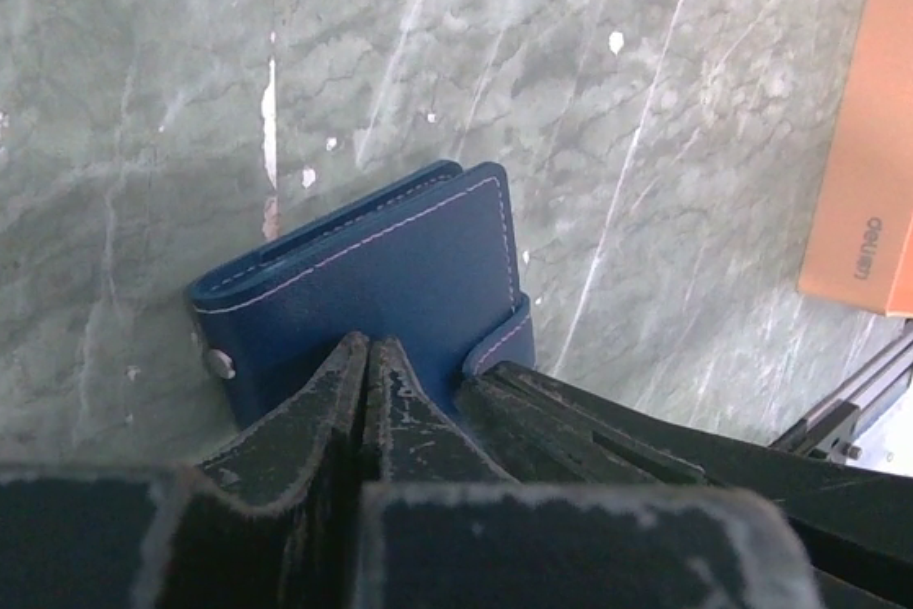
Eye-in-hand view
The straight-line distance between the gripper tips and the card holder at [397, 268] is 2 centimetres.
